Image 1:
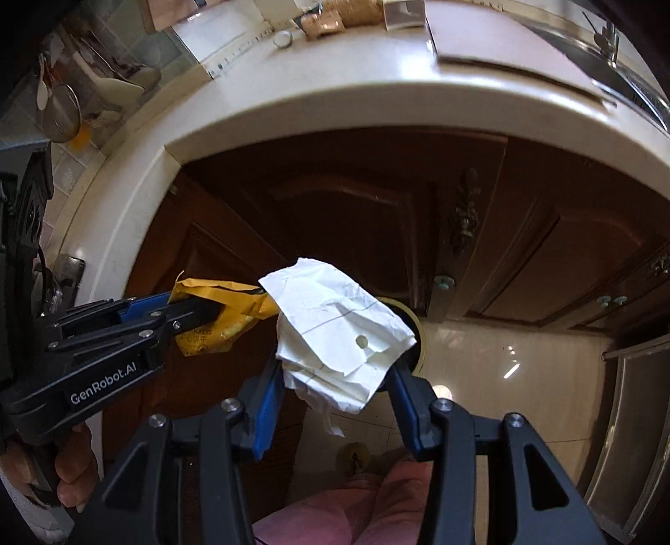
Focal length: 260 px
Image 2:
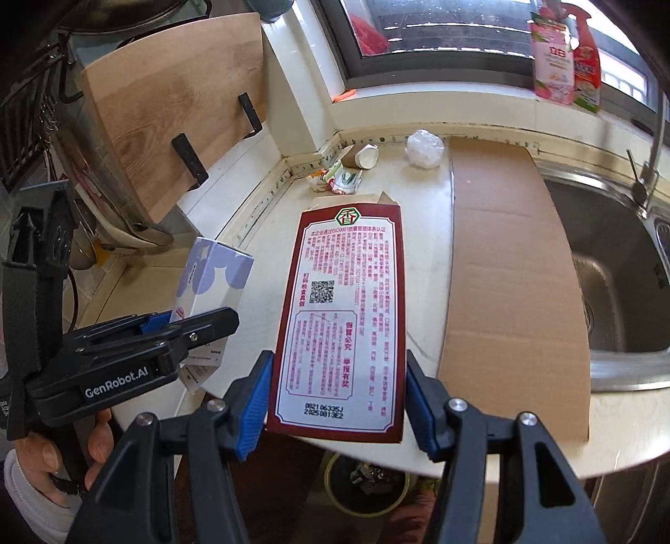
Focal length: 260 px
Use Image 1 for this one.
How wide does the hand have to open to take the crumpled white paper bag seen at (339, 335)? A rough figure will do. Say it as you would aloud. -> six centimetres
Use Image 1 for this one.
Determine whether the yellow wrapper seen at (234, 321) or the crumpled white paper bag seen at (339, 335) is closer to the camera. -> the crumpled white paper bag
